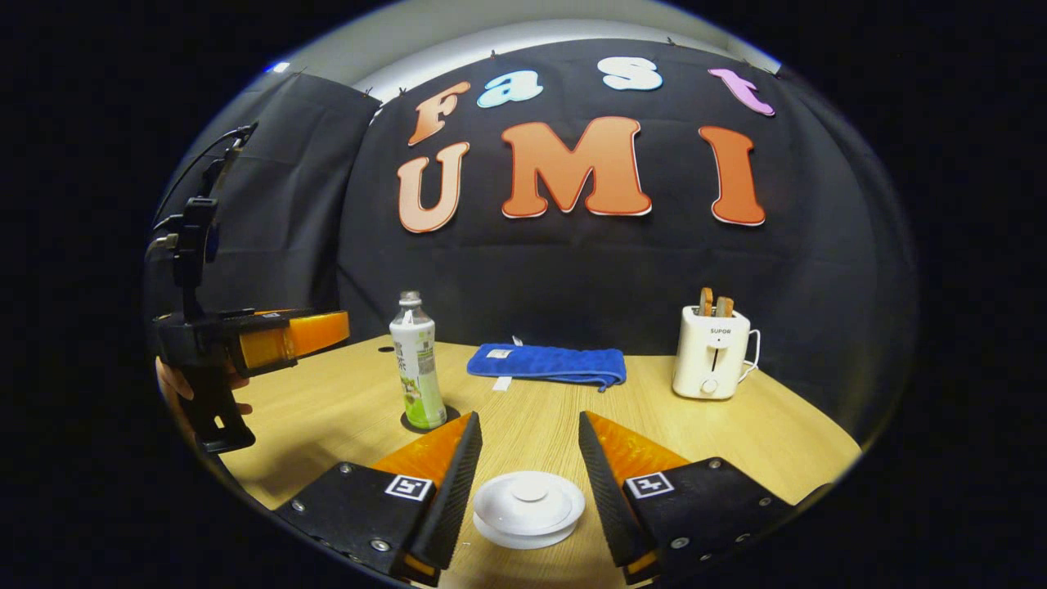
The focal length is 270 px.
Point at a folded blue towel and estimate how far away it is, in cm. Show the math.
Pixel: (546, 364)
Opposite edges: (468, 362), (626, 371)
Size in pixels = √((626 − 468)² + (371 − 362)²) = 158 px
True size ≈ 33.4 cm
Depth = focal length × true size / size in pixels = 270 × 33.4 / 158 = 57.1 cm
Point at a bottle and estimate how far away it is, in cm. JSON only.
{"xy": [418, 368], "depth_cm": 30.1}
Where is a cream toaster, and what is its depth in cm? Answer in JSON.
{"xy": [712, 352], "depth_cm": 35.0}
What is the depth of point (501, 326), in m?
0.730
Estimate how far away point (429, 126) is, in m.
0.606
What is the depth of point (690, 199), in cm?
45.1
